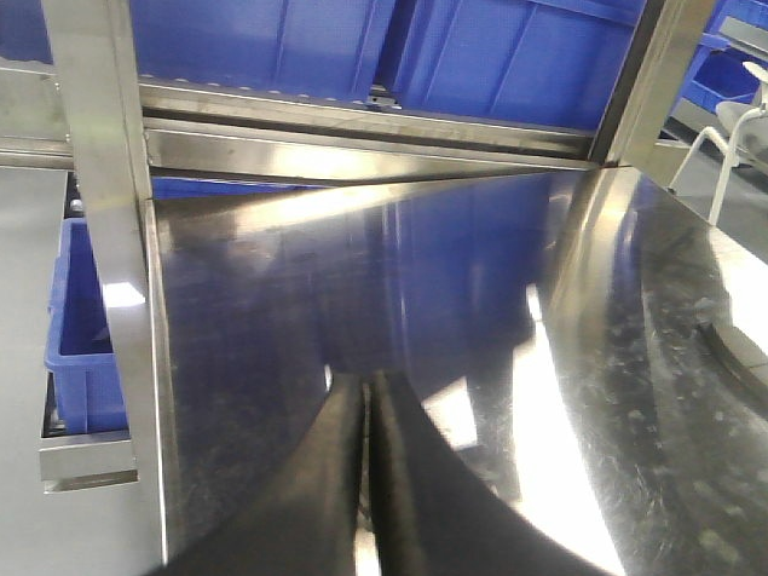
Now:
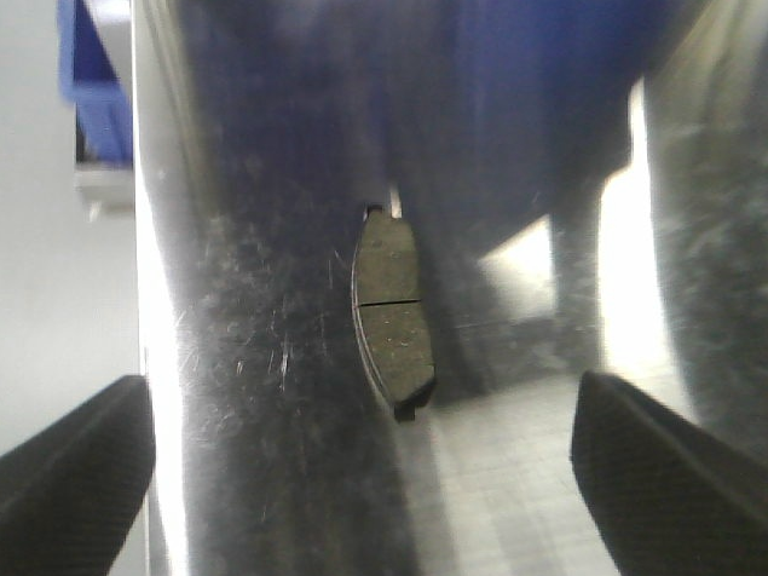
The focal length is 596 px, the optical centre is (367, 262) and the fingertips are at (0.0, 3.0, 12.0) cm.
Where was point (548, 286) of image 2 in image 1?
[471, 424]
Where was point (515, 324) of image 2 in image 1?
[451, 452]
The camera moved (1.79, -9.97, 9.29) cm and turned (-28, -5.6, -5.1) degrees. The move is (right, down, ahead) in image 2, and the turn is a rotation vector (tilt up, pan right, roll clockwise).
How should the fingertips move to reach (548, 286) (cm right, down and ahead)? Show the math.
Match in image 1: (471, 424)
Lens distortion: small
With the camera's turn undone = (471, 424) rotated by (28, 5.6, 5.1) degrees = (530, 139)
Disparity in y = 139 − 286 = -147 px
Pixels from centre = 139 − 262 = -123 px
Depth = (focal length × move down − pixels from centre × move ahead) / disparity = (596 × (-9.97) − (-123) × 9.29) / (-147) = (-5942.12 − (-1142.67)) / (-147) = -4799.45 / (-147) = 32.6 cm
Right of the camera = (x − centre x) × depth / focal length = (548 − 367) × 32.6 / 596 = 9.9 cm
Down from the camera = (y − centre y) × depth / focal length = (286 − 262) × 32.6 / 596 = 1.3 cm
Offset = (right, down, depth) − fingertips = (9.9, 1.3, 32.6) − (0.0, 3.0, 12.0) = (9.9, -1.7, 20.6) cm
If I closed now, would that point be between the fingertips? no
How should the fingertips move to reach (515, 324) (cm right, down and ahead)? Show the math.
Match in image 1: (451, 452)
Lens distortion: small
With the camera's turn undone = (451, 452) rotated by (28, 5.6, 5.1) degrees = (504, 164)
Disparity in y = 164 − 324 = -160 px
Pixels from centre = 164 − 262 = -98 px
Depth = (focal length × move down − pixels from centre × move ahead) / disparity = (596 × (-9.97) − (-98) × 9.29) / (-160) = (-5942.12 − (-910.42)) / (-160) = -5031.7 / (-160) = 31.4 cm
Right of the camera = (x − centre x) × depth / focal length = (515 − 367) × 31.4 / 596 = 7.8 cm
Down from the camera = (y − centre y) × depth / focal length = (324 − 262) × 31.4 / 596 = 3.3 cm
Offset = (right, down, depth) − fingertips = (7.8, 3.3, 31.4) − (0.0, 3.0, 12.0) = (7.8, 0.3, 19.4) cm
If I closed now, would that point be between the fingertips? no
